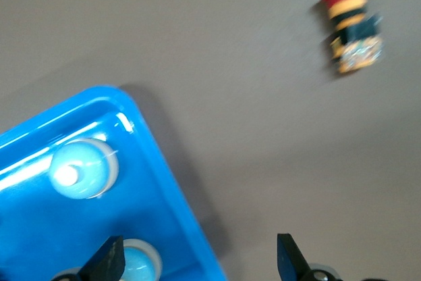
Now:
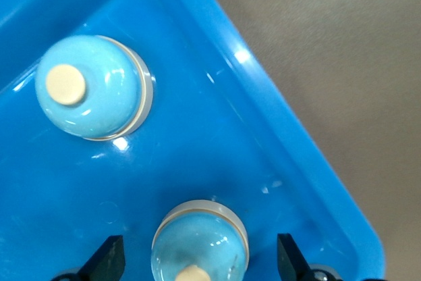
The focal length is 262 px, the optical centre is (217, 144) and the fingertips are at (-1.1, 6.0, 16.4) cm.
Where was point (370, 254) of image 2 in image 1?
out of view
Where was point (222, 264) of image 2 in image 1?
[138, 280]
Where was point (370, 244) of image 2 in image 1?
out of view
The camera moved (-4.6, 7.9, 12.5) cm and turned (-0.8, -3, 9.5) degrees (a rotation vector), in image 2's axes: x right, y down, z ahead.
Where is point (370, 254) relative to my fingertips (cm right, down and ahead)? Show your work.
In image 1: out of view, so can't triangulate
Depth ≈ 14.6 cm
Right of the camera ≈ 8.7 cm
Down from the camera ≈ 6.2 cm
From the fingertips = (right, down, depth) - fingertips = (8.7, 6.2, 14.6) - (-1.1, 6.0, 16.4) = (9.8, 0.2, -1.8) cm
Between the fingers? no
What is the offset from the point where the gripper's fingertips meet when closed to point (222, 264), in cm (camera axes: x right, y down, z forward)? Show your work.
In image 1: (138, 280)
Lens distortion: small
Without the rotation = (138, 280) rotated by (0.8, 3, -9.5) degrees = (176, 284)
Shift in x = 176 - 222 = -46 px
Pixels from centre = 176 - 217 = -41 px
Depth = (focal length · move right - pixels from centre · move ahead) / shift = (262 · (-4.6) - (-41) · 12.5) / (-46) = (-1205.2 - (-512.5)) / (-46) = -692.7 / (-46) = 15.1 cm
Right of the camera = (x - centre x) · depth / focal length = (222 - 217) · 15.1 / 262 = 0.3 cm
Down from the camera = (y - centre y) · depth / focal length = (264 - 144) · 15.1 / 262 = 6.9 cm
From the fingertips = (right, down, depth) - fingertips = (0.3, 6.9, 15.1) - (-1.1, 6.0, 16.4) = (1.4, 0.9, -1.3) cm
Between the fingers? yes
